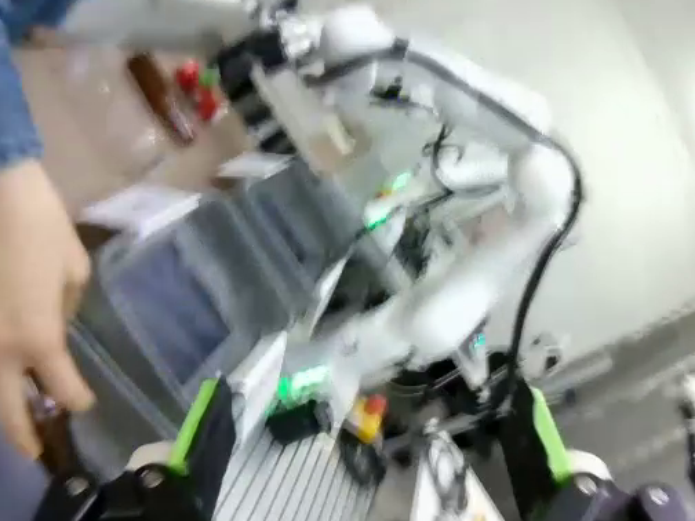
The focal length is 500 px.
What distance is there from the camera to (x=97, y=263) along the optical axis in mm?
443

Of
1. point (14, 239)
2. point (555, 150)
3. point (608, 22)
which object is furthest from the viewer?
point (608, 22)

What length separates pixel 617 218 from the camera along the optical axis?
316.7 centimetres

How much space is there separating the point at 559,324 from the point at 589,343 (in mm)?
338

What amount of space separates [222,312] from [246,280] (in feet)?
0.20

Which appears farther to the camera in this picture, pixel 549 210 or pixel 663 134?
pixel 663 134

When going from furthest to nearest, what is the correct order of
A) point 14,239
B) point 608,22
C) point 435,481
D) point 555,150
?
point 608,22 → point 435,481 → point 555,150 → point 14,239

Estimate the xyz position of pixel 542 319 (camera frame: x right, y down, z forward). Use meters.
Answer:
(1.482, 0.430, 3.561)

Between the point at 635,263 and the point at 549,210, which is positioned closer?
the point at 549,210

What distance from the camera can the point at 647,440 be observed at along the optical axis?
8.671 feet

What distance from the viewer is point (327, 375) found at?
994 mm

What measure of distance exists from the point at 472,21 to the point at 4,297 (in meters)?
3.19

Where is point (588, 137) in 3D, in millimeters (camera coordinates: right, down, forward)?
(1599, -841, 2998)

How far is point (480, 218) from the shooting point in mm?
2710

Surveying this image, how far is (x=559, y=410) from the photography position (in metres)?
3.33

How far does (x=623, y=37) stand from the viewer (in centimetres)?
268.3

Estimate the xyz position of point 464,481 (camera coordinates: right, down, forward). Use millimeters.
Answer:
(335, 625, 1293)

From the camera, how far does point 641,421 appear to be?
2.80m

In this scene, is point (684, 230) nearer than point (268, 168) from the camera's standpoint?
No

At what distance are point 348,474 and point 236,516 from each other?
387 mm

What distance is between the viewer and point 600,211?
10.418 feet

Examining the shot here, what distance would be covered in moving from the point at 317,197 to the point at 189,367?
514 millimetres

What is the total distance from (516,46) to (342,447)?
9.084 feet
